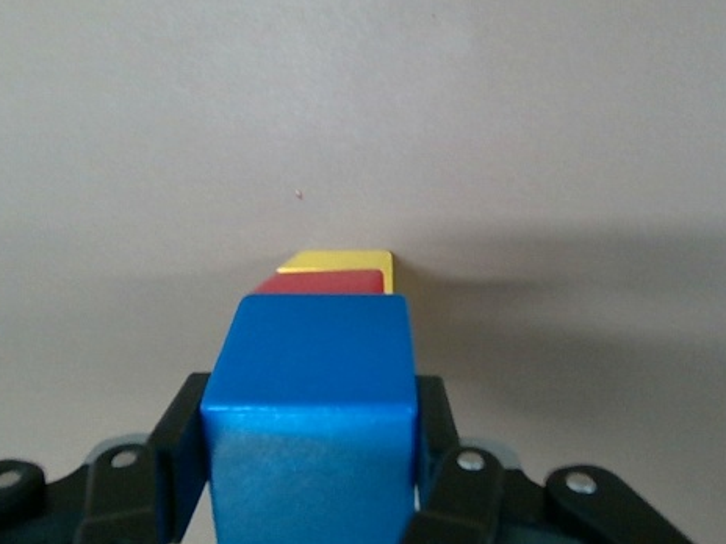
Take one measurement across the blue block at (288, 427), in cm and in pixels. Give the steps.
Real size ≈ 4.7 cm
Endpoints: (204, 427), (415, 427)
Apparent size = 415 - 204 = 211 px
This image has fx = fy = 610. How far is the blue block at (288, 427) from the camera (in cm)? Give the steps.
Distance = focal length * real size / apparent size = 610 * 4.7 / 211 = 13.6 cm
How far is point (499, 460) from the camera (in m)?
0.117
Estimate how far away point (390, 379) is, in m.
0.142
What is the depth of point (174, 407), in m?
0.138
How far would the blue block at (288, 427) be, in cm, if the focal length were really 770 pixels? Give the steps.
Distance = focal length * real size / apparent size = 770 * 4.7 / 211 = 17.2 cm
